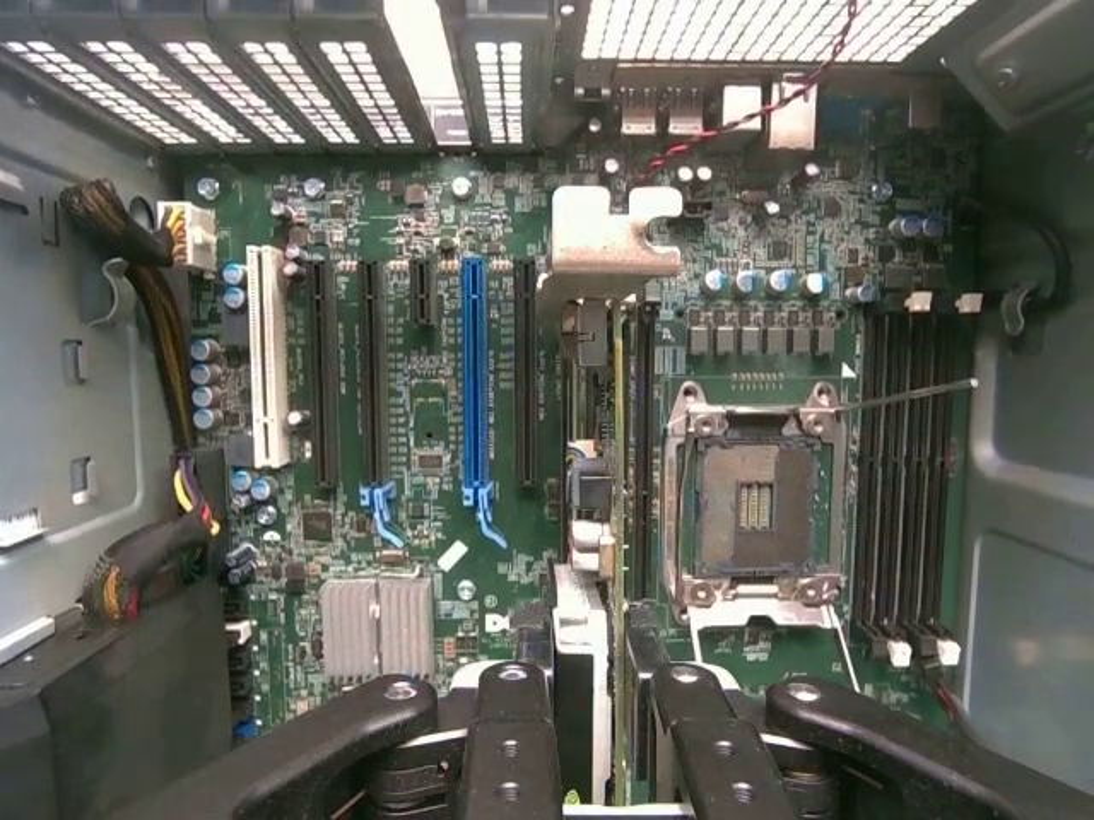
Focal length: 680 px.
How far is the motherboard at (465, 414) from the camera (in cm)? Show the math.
Real size: about 31.7 cm
Opposite edges: (195, 418), (966, 407)
Size in pixels = sqrt((966 - 195)^2 + (418 - 407)^2) = 771 px
Depth = focal length * real size / size in pixels = 680 * 31.7 / 771 = 28.0 cm
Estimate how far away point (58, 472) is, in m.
0.206
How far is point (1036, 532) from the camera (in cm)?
24.8
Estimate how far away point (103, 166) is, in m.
0.227
